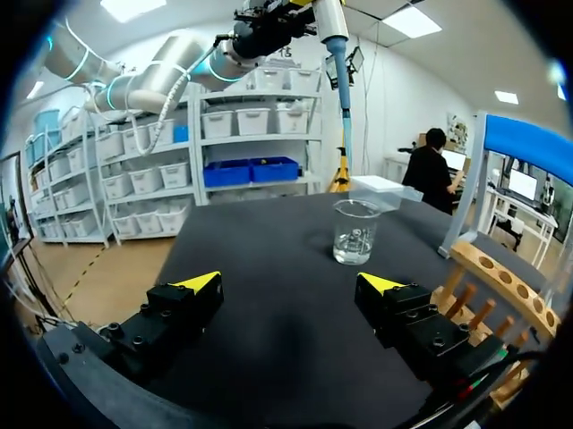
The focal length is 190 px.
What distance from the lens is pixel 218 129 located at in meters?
1.47

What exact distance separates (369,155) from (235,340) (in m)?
2.75

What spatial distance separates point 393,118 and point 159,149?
3.08 m

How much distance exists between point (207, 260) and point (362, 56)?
2.00m

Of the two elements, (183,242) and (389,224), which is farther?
(389,224)

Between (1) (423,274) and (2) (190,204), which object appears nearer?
(1) (423,274)

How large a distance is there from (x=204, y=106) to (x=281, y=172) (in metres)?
1.06

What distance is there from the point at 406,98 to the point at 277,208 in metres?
3.22

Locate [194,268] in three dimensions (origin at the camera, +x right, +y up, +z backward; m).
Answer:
(-0.142, -0.089, -0.246)

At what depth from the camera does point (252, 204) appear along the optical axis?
1.651 feet

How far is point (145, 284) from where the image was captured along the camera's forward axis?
3.475ft

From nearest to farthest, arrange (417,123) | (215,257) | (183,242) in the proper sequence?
1. (215,257)
2. (183,242)
3. (417,123)

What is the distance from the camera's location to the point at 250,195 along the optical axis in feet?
6.44

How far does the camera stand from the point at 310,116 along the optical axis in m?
1.98

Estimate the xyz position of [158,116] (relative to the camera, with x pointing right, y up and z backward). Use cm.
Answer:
(-147.6, 103.6, -155.6)

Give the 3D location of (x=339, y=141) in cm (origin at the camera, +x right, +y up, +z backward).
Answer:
(63.3, 86.1, -226.4)

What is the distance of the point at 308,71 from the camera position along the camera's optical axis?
1417 millimetres

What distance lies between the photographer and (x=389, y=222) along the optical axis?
0.38m

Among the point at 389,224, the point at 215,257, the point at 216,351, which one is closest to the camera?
the point at 216,351

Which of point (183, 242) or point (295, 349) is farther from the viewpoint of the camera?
point (183, 242)

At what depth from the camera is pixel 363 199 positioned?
0.46 meters

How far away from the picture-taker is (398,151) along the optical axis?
6.750ft

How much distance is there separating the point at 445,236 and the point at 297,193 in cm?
200.9
